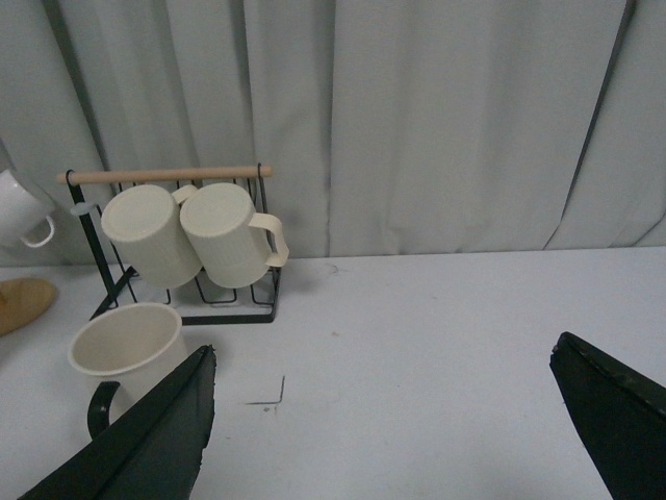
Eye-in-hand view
Would the cup be narrow enough for fingers opened to 2 inches? Answer yes or no. Answer: no
hey, quick one: which side does the small white mug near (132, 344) need to scoot toward to be centred horizontally in the picture? Answer: right
To place the cup at the horizontal centre of the image, should we move it left or right? Answer: right
In image coordinates, must the small white mug move up or down to reach the cup? Answer: up
